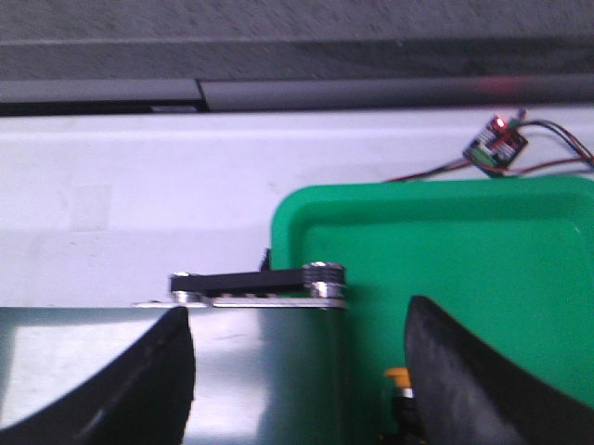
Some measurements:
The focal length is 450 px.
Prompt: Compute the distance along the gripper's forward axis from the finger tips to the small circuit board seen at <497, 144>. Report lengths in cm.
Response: 27.8 cm.

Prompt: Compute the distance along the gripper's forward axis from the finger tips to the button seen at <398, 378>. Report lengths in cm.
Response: 14.3 cm.

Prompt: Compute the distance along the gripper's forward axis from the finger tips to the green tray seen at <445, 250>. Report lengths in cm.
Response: 22.2 cm.

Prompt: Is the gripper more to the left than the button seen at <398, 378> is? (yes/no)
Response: Yes.

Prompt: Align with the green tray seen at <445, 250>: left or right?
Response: Right.

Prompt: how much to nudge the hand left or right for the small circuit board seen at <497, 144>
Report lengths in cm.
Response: Right by 16.8 cm.

